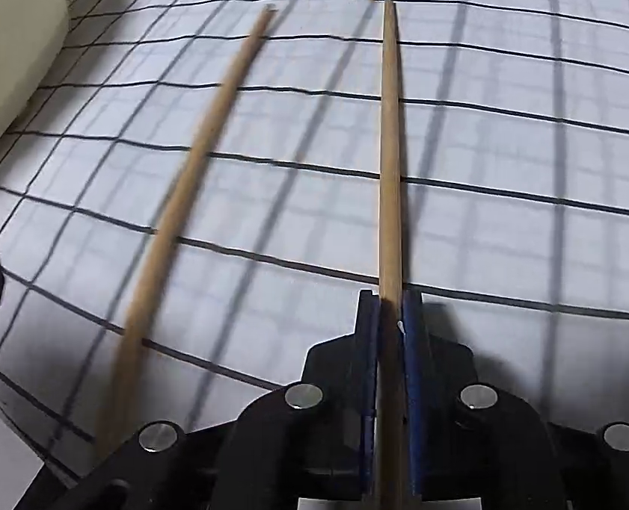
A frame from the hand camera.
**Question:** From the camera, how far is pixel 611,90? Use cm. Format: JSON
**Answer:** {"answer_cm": 15.1}

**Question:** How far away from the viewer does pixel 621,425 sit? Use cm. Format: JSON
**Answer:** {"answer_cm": 6.3}

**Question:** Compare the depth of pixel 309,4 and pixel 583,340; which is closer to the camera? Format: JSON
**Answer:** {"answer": "pixel 583,340"}

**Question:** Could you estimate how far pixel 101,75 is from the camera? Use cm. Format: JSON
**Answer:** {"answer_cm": 23.7}

